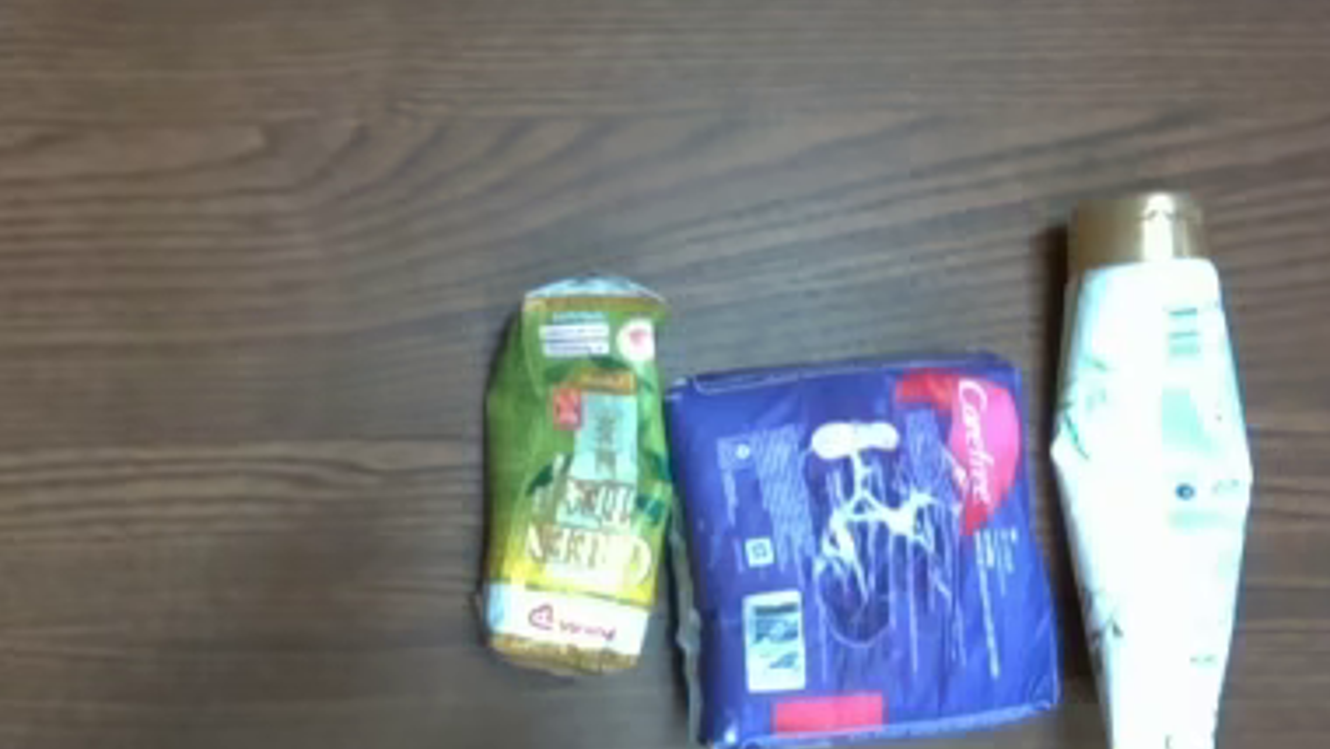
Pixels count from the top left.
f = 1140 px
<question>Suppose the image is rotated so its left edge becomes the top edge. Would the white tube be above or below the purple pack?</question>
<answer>below</answer>
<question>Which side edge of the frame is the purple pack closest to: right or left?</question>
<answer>right</answer>
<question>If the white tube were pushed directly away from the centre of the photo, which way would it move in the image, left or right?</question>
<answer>right</answer>
